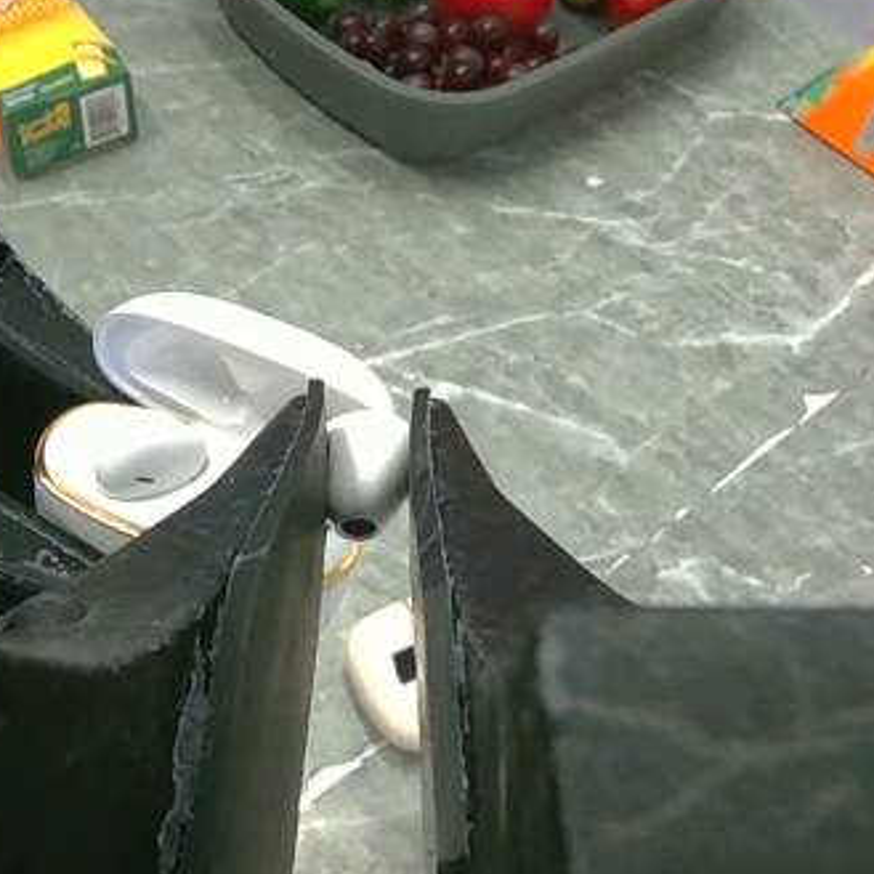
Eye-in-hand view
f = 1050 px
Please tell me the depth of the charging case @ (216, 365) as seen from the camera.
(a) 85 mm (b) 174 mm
(b)
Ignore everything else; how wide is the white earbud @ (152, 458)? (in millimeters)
16 mm
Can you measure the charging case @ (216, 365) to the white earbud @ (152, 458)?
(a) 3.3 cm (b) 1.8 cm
(b)
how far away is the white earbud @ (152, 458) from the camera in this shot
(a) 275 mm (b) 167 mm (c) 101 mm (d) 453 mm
(b)
